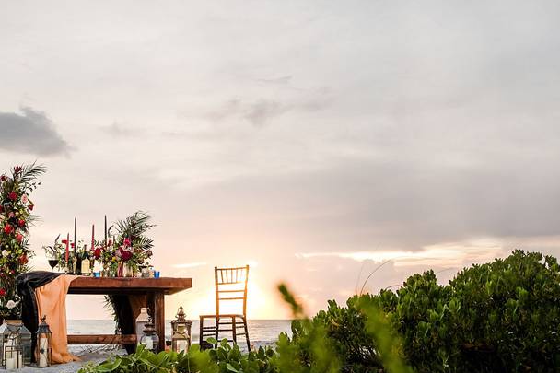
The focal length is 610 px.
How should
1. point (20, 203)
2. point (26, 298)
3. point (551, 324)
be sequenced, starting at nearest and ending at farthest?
point (551, 324) → point (26, 298) → point (20, 203)

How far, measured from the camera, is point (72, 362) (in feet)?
22.6

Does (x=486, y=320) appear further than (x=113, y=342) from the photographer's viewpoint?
No

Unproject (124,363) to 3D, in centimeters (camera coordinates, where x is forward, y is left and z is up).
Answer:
(412, 108, -123)

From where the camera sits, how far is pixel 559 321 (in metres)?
3.82

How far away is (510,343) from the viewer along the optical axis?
384cm

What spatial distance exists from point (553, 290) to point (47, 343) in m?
4.98

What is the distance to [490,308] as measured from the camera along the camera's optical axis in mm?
3951

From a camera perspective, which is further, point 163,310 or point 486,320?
point 163,310

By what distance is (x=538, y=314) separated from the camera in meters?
3.81

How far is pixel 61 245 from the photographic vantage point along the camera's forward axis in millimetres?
7953

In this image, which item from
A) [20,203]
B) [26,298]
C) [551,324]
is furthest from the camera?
[20,203]

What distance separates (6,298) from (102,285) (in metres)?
2.76

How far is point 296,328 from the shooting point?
248cm

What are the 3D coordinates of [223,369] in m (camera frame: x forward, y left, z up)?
(3.98, 0.38, -1.21)

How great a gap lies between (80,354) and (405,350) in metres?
6.45

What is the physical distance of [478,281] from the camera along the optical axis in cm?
421

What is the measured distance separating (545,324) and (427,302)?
2.24 ft

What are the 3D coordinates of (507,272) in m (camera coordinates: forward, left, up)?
(4.17, -1.49, -0.57)

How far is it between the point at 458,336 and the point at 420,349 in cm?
24

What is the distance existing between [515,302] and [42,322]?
4950 millimetres

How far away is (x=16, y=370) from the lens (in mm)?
5635
